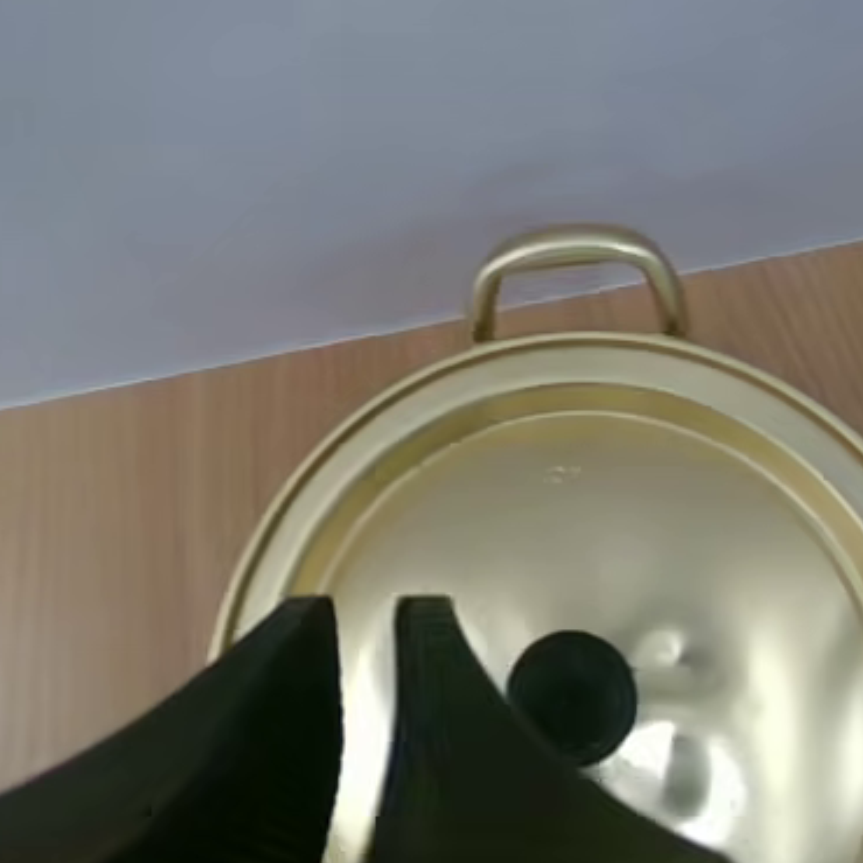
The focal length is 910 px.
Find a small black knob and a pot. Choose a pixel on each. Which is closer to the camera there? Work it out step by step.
Small black knob: at (572, 684), depth ≈ 18.6 cm
Pot: at (628, 488), depth ≈ 21.3 cm
Compare the depths: 18.6 < 21.3
Closer to the camera: small black knob
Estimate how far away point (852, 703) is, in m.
0.19
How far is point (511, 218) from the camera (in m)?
0.26
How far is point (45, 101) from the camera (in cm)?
18.5
